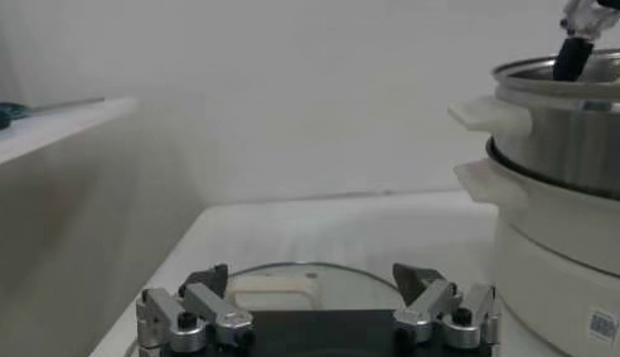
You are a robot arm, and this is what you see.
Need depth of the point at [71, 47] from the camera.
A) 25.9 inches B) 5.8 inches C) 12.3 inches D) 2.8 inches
A
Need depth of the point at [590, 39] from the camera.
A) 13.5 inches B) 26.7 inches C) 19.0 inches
A
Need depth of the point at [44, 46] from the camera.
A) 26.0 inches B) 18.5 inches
A
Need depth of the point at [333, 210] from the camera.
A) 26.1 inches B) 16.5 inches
A
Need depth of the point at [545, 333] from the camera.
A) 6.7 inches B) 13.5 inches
B
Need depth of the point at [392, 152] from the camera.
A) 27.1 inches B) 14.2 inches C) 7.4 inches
A
